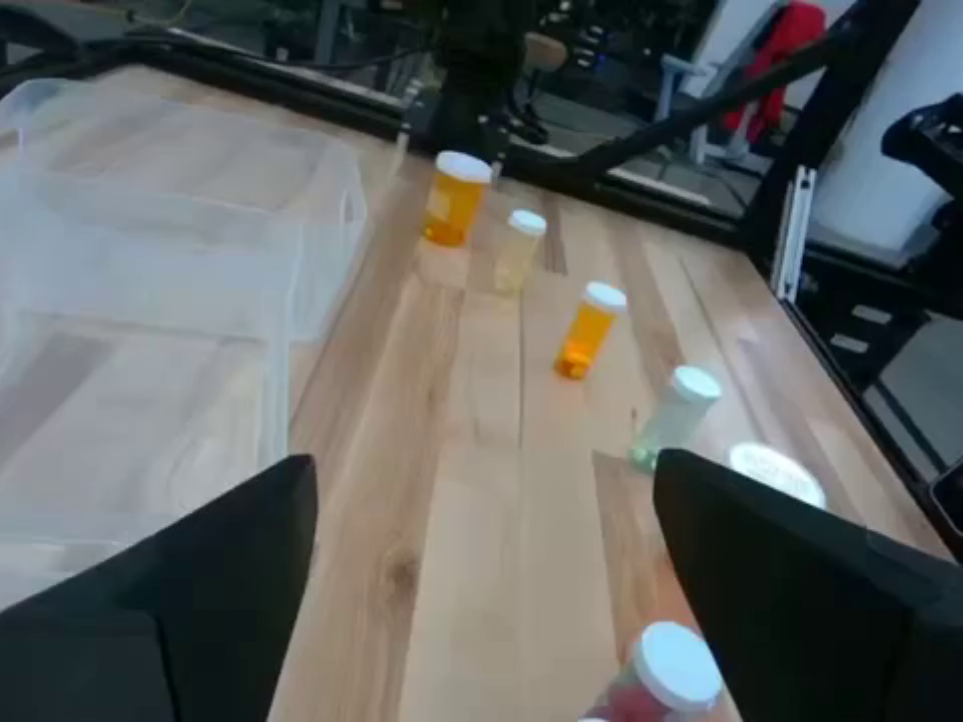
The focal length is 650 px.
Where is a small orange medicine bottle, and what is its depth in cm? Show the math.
Location: (602, 307)
Opposite edges: (573, 377), (609, 288)
Apparent size = √((609 - 573)² + (377 - 288)²) = 96 px
Real size ≈ 6.4 cm
Distance from the camera = focal length × real size / apparent size = 650 × 6.4 / 96 = 43.3 cm
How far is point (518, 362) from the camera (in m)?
0.437
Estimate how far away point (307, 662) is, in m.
0.236
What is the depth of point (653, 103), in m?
3.090
